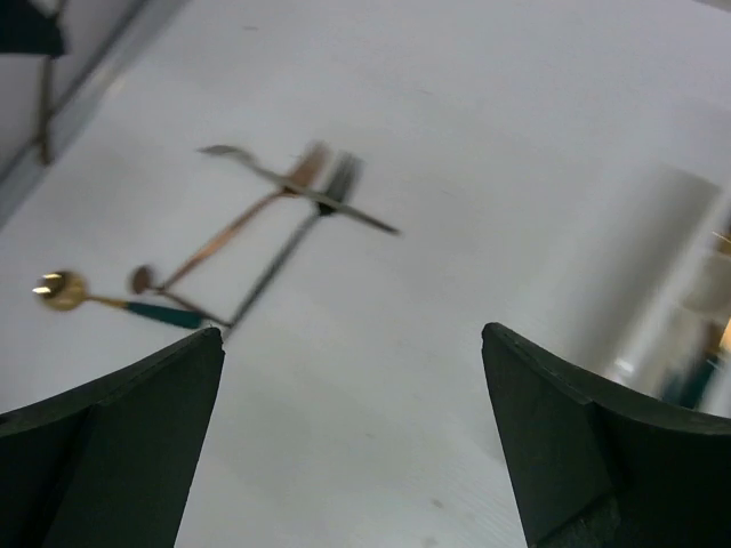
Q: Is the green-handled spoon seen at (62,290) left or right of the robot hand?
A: Left
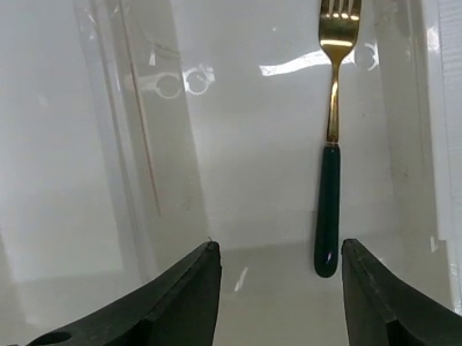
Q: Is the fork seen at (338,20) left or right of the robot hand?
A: Right
